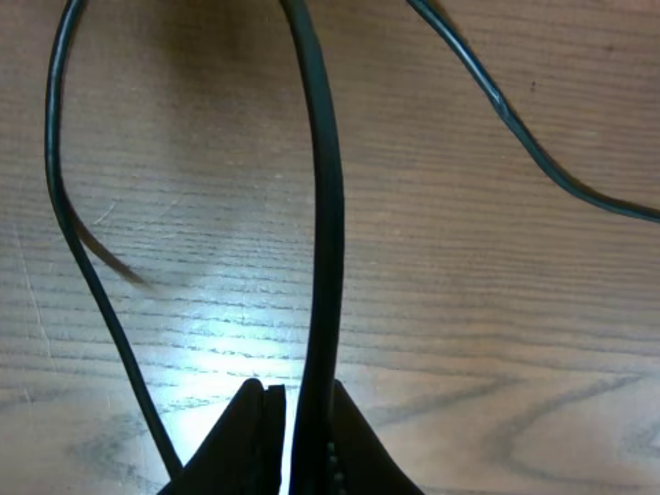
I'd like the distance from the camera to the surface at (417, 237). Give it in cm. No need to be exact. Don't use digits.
twenty-one centimetres

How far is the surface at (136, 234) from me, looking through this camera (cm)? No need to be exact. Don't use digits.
seventeen centimetres

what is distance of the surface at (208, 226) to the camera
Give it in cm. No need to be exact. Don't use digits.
eighteen centimetres

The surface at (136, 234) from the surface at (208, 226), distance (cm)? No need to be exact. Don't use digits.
three centimetres

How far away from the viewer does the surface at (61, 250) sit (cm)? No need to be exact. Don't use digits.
seventeen centimetres

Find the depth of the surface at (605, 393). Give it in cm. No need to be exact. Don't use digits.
twenty-six centimetres

